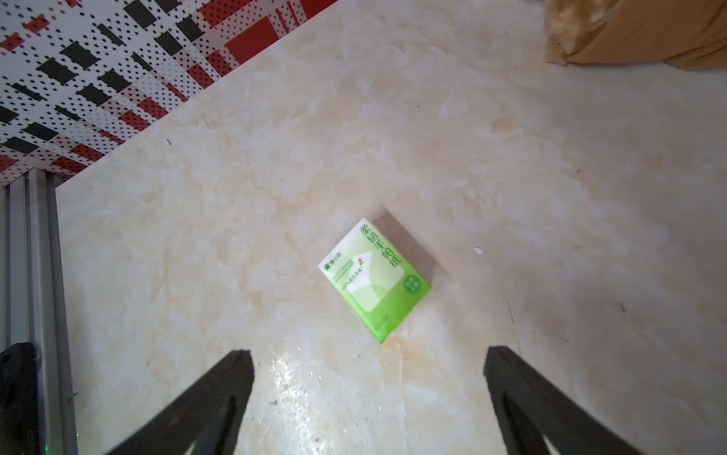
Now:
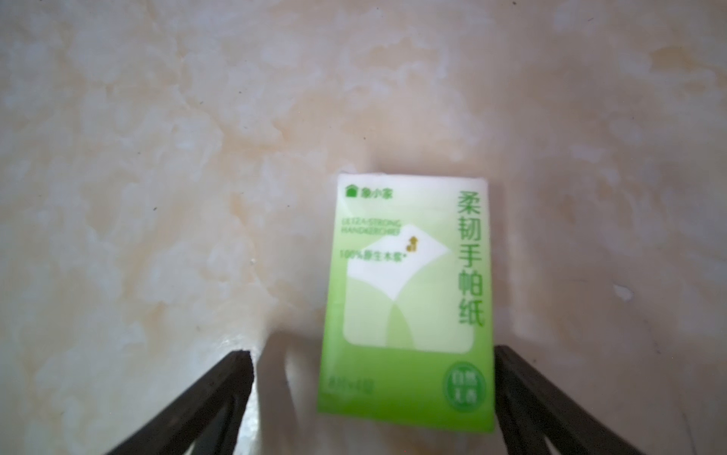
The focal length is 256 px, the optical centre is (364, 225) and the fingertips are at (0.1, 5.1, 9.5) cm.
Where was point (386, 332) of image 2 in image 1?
[377, 295]
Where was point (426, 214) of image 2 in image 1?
[356, 247]
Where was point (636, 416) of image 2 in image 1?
[485, 306]
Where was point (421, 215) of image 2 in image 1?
[355, 249]
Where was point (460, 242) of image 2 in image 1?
[373, 244]
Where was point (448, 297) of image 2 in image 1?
[384, 264]
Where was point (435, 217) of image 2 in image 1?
[359, 245]
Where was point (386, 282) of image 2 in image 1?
[364, 281]
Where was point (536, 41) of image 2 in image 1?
[431, 126]
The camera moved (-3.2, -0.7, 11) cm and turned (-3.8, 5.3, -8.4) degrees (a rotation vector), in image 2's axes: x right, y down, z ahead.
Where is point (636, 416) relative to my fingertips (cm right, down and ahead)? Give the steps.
In image 1: (485, 306)
Lens distortion: small
With the camera's turn undone = (485, 306) rotated by (3.8, -5.3, 8.4) degrees = (444, 299)
Parallax in x = 444 - 636 = -192 px
Pixels from centre = 444 - 364 = 80 px
Depth = (focal length * move right - pixels from centre * move ahead) / parallax = (256 * (-3.2) - 80 * 11) / (-192) = (-819.2 - 880) / (-192) = -1699.2 / (-192) = 8.8 cm
Right of the camera: about 9.4 cm
Down from the camera: about 6.2 cm
From the fingertips = (right, down, depth) - fingertips = (9.4, 6.2, 8.8) - (0.1, 5.1, 9.5) = (9.3, 1.1, -0.7) cm
Would closing now pinch that exact spot? no
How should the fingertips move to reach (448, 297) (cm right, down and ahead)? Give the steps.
In image 1: (384, 264)
Lens distortion: small
With the camera's turn undone = (384, 264) rotated by (3.8, -5.3, 8.4) degrees = (356, 248)
Parallax in x = 356 - 448 = -92 px
Pixels from centre = 356 - 364 = -8 px
Depth = (focal length * move right - pixels from centre * move ahead) / parallax = (256 * (-3.2) - (-8) * 11) / (-92) = (-819.2 - (-88)) / (-92) = -731.2 / (-92) = 7.9 cm
Right of the camera = (x - centre x) * depth / focal length = (448 - 364) * 7.9 / 256 = 2.6 cm
Down from the camera = (y - centre y) * depth / focal length = (297 - 225) * 7.9 / 256 = 2.2 cm
From the fingertips = (right, down, depth) - fingertips = (2.6, 2.2, 7.9) - (0.1, 5.1, 9.5) = (2.5, -2.9, -1.6) cm
Would closing now pinch that exact spot? no
